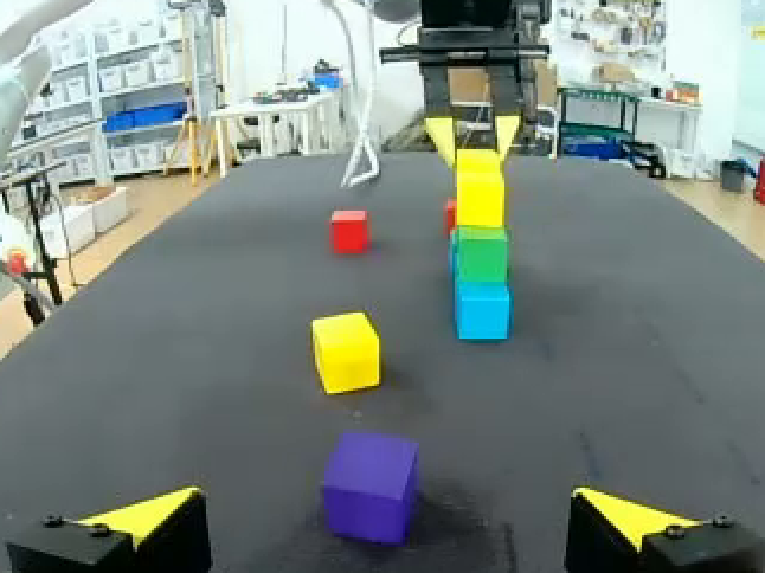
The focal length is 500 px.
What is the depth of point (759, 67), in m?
3.51
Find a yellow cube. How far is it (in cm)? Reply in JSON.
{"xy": [346, 344], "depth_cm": 25.4}
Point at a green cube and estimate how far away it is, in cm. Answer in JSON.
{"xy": [481, 245], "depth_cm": 30.0}
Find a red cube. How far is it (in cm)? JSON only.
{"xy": [351, 226], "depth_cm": 42.8}
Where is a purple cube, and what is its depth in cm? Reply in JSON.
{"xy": [373, 470], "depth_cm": 17.5}
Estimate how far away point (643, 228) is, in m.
0.50
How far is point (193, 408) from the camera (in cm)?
25.0
